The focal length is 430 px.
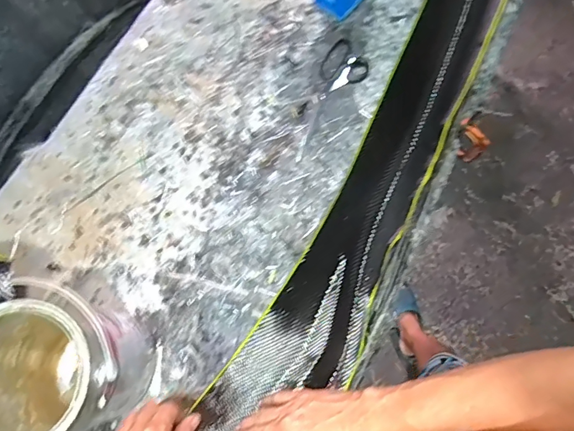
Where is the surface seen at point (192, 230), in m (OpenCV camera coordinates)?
(-0.158, 0.025, 0.729)

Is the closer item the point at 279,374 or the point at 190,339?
the point at 279,374

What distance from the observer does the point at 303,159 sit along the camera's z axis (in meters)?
0.745

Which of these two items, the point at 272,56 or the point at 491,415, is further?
the point at 272,56

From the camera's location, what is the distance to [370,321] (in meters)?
0.575

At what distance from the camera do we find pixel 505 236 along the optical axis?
1464 millimetres

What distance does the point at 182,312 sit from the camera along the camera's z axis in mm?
691

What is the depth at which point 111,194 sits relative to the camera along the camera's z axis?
75.2 cm

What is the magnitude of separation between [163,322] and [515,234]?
4.136 ft

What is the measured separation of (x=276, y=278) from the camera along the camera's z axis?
691 mm

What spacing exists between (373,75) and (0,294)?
0.673 metres

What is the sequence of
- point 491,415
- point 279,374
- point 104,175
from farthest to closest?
point 104,175, point 279,374, point 491,415

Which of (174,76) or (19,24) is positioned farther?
(19,24)

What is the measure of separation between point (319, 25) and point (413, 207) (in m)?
0.416

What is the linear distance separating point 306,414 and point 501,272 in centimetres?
120.8

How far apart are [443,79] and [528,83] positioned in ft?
3.814

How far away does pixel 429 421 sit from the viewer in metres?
0.398

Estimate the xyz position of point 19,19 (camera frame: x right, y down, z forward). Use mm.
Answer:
(-784, -573, 1295)

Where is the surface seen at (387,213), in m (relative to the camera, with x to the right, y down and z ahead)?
(0.156, -0.003, 0.666)

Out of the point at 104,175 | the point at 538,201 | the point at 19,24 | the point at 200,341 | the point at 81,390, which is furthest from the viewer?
the point at 538,201

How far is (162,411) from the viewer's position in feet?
1.417

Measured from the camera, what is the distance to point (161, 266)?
2.352 ft

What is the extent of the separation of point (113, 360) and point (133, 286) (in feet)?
0.708
